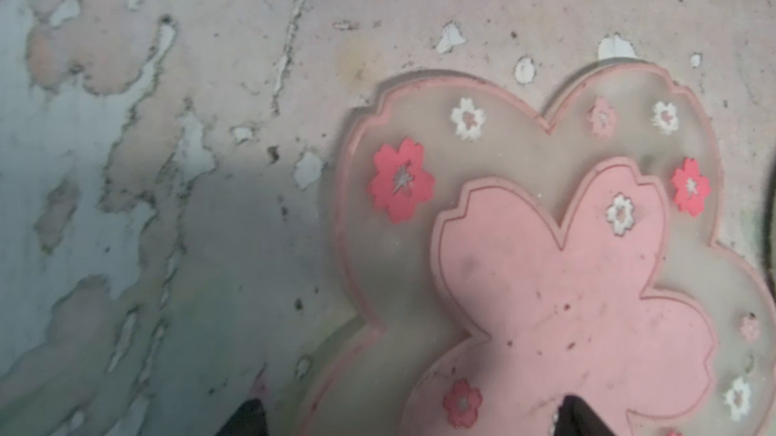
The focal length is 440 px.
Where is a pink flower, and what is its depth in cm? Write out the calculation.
Pixel: (401, 186)
Edge pixels: (388, 145), (411, 216)
Span in the image = √((411 − 388)² + (216 − 145)²) = 75 px
Real span ≈ 1.7 cm
Distance from the camera = focal length × real span / span in the image = 440 × 1.7 / 75 = 10.0 cm
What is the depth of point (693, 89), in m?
0.14
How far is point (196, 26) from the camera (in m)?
0.10
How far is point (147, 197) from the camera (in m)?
0.09
